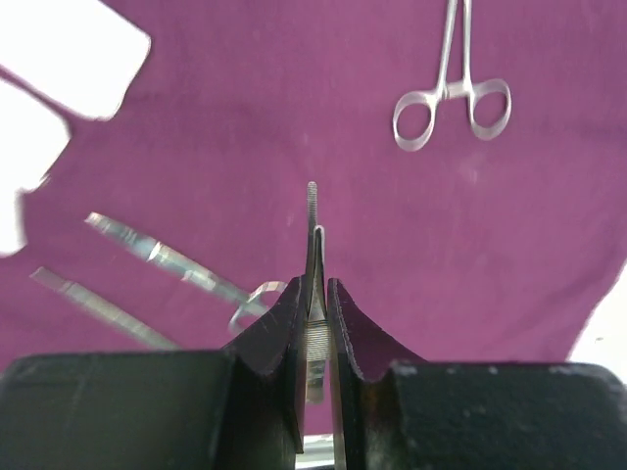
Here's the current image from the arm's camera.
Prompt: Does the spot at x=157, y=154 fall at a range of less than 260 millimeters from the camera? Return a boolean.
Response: True

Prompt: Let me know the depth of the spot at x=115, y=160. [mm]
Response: 200 millimeters

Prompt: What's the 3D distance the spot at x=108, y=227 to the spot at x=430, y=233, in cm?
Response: 19.7 centimeters

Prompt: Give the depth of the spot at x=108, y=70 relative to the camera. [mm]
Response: 177 millimeters

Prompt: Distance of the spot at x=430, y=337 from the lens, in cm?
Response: 30.7 centimeters

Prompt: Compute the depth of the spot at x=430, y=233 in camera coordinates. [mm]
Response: 253 millimeters

